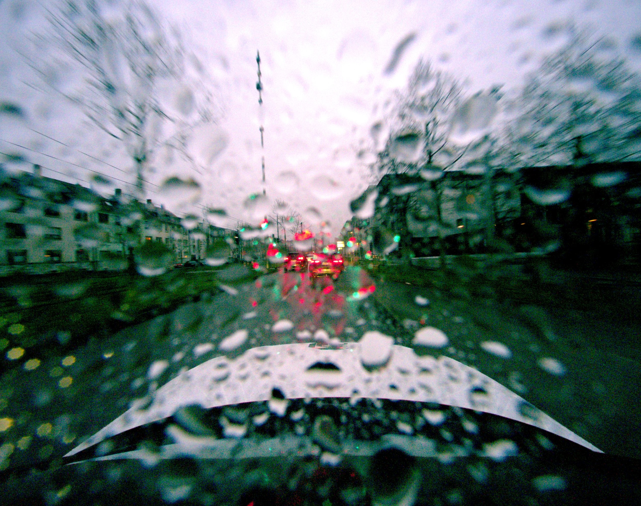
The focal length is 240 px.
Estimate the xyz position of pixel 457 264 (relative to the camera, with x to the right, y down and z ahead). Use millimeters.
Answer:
(10345, 985, 18719)

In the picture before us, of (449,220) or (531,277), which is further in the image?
(449,220)

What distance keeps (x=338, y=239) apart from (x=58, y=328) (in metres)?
63.2

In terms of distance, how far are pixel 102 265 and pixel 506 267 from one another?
54.3m

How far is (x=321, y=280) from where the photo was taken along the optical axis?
39.1 feet

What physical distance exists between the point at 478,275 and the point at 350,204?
56.7 m

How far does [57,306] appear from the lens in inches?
278

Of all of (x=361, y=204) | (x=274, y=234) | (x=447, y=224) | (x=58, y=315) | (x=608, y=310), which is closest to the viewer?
(x=608, y=310)

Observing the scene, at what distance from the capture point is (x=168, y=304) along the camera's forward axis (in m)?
6.82

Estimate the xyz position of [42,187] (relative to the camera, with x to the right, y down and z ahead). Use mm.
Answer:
(-39185, -8714, 33271)

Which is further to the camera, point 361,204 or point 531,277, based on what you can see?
point 361,204

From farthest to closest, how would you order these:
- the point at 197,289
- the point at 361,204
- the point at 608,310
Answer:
1. the point at 361,204
2. the point at 197,289
3. the point at 608,310

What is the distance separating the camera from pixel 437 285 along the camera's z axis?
8650 millimetres

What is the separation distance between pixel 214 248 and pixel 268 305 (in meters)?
80.8

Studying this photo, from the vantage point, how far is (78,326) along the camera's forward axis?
4719 mm

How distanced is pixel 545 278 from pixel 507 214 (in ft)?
29.8

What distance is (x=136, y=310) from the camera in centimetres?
600

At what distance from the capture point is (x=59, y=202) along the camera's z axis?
3362cm

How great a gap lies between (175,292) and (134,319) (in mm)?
3396

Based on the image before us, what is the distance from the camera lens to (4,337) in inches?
163

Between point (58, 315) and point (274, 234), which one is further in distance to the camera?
point (274, 234)

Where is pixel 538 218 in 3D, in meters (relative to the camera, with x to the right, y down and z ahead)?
(15.00, -2.26, 16.81)

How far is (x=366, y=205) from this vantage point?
17083 mm
